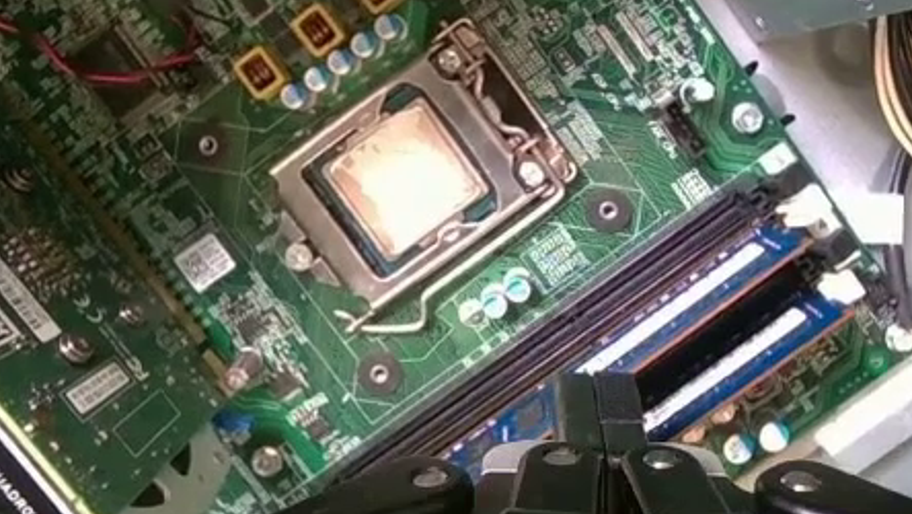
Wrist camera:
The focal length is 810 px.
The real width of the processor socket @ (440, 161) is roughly 2.6 inches.
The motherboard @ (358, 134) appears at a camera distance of 8.2 inches.
